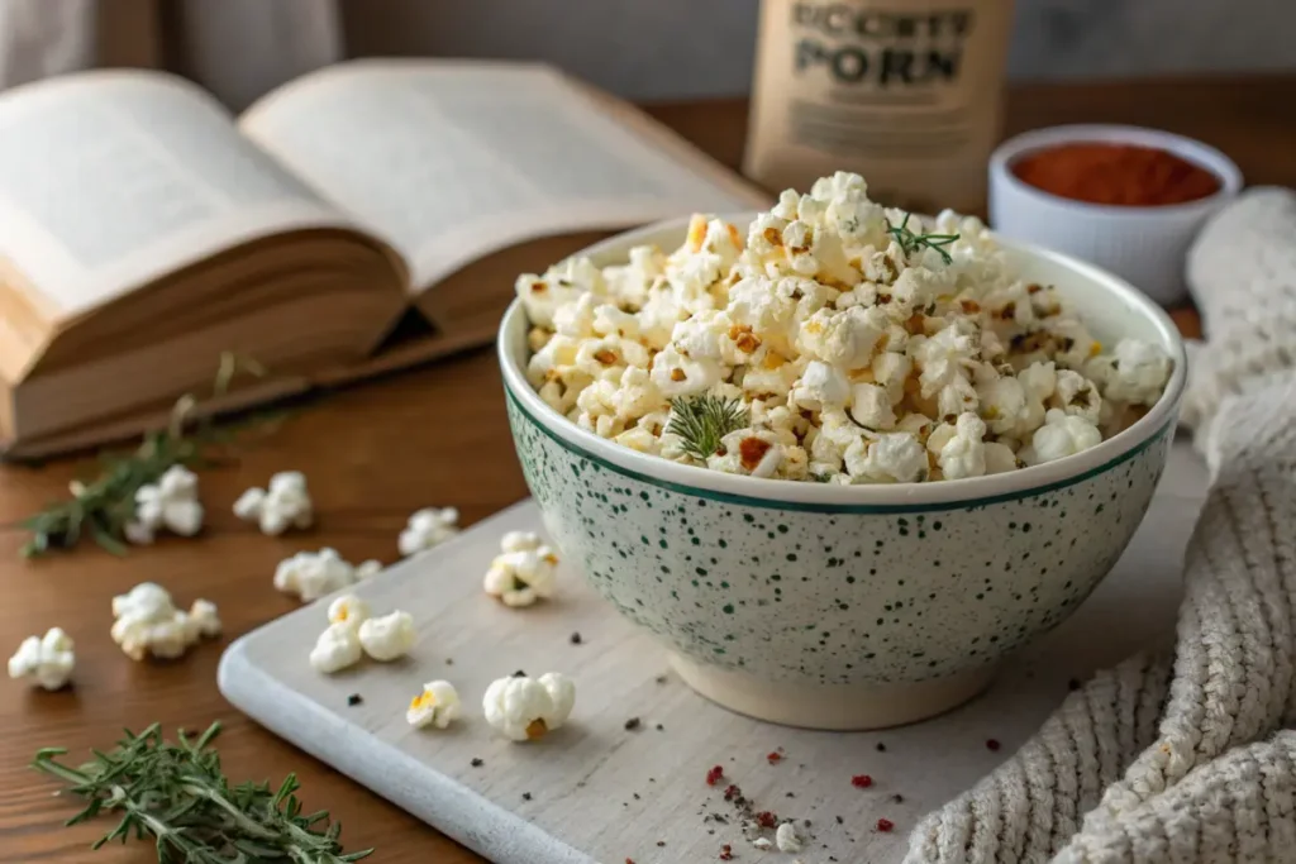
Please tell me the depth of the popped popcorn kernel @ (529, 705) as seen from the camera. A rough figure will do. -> approx. 578 mm
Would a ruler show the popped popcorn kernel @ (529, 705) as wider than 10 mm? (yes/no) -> yes
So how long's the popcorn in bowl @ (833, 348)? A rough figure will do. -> approx. 145 mm
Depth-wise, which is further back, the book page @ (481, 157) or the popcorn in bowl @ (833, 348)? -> the book page
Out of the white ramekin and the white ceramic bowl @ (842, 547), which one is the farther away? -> the white ramekin
